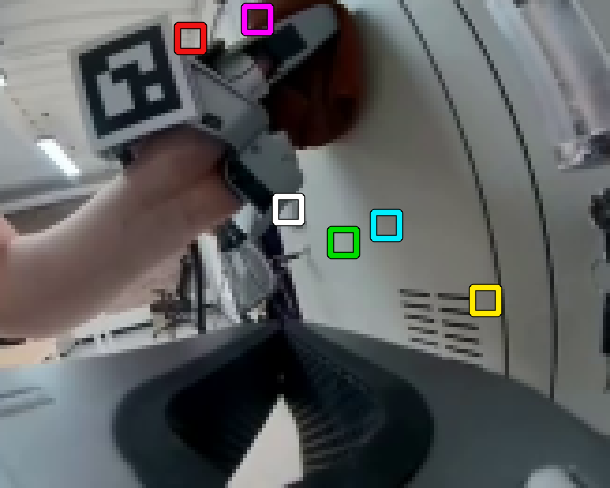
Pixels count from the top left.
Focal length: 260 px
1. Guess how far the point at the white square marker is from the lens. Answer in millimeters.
341
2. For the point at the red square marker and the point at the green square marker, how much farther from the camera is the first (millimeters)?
1487
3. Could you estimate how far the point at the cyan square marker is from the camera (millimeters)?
207
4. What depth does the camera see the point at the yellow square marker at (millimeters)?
152
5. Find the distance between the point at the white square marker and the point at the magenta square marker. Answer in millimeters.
228
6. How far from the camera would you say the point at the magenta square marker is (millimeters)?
147
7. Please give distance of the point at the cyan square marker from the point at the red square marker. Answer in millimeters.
2605
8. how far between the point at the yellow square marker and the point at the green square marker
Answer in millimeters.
139
